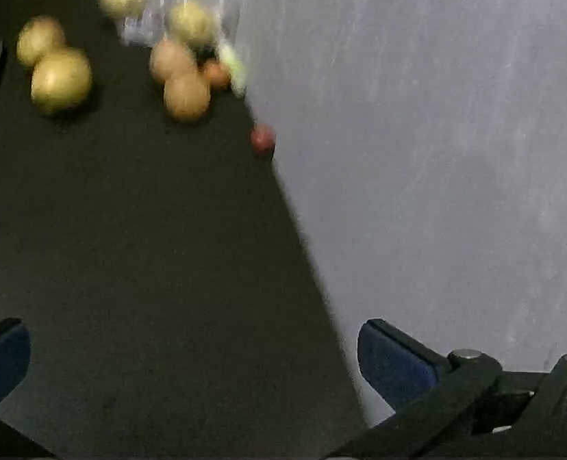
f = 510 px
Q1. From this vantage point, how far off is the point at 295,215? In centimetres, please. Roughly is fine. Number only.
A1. 48

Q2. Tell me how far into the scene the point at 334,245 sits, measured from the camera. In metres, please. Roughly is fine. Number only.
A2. 0.43

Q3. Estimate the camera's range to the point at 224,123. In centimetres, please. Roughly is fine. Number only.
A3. 52

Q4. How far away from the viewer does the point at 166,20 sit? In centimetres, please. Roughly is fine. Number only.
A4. 56

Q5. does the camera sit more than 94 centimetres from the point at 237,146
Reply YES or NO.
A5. NO.

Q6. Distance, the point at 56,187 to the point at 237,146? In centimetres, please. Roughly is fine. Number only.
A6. 19

